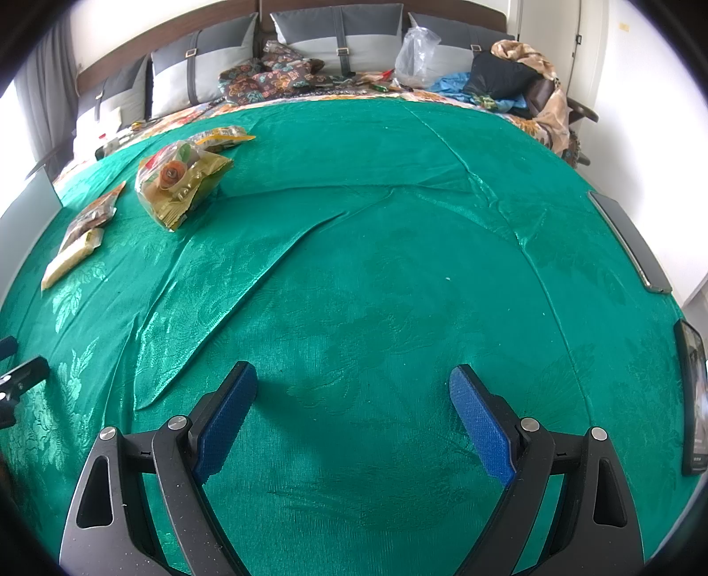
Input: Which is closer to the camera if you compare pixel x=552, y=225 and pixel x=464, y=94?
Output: Pixel x=552, y=225.
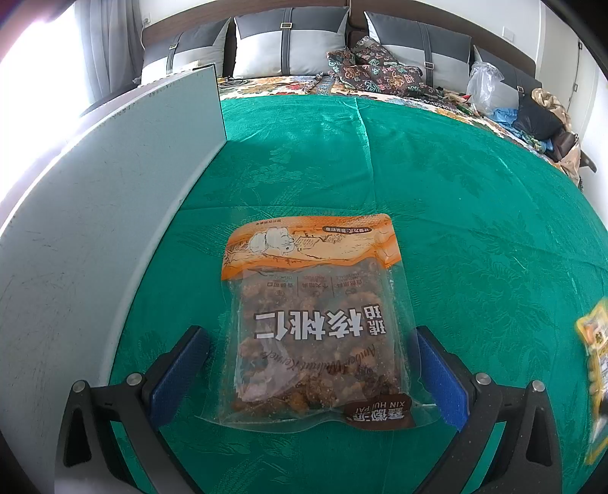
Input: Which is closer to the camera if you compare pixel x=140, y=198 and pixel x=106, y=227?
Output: Pixel x=106, y=227.
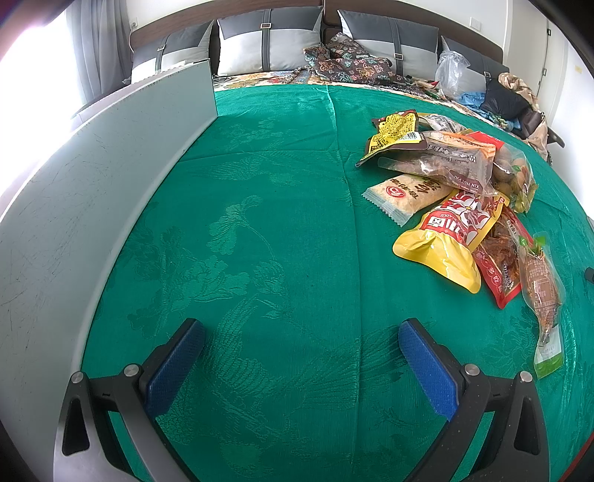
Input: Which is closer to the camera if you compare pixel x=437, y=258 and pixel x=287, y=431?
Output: Pixel x=287, y=431.
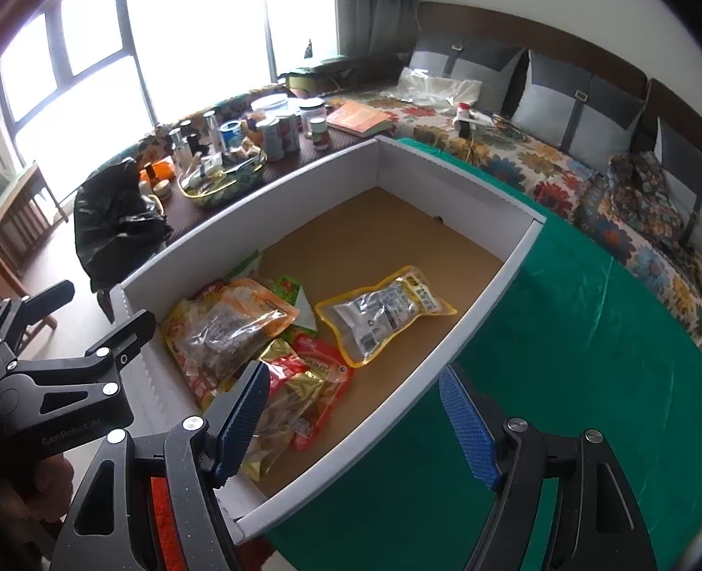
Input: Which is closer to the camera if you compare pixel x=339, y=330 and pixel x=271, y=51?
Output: Pixel x=339, y=330.
